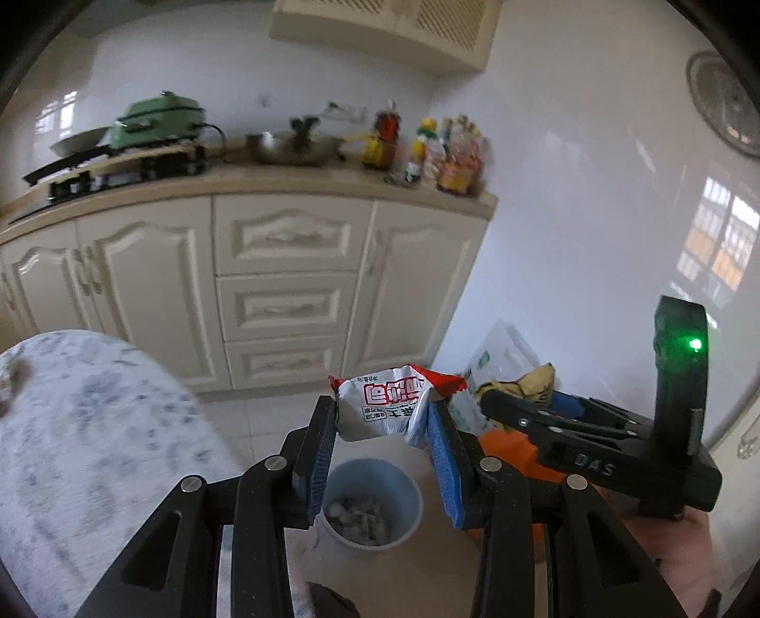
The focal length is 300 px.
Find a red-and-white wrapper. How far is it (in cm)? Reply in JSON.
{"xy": [386, 402], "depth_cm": 12.1}
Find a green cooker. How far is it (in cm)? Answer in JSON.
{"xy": [165, 119], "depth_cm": 45.9}
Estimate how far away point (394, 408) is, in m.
0.120
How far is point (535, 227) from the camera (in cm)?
77.2
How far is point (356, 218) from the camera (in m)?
0.755
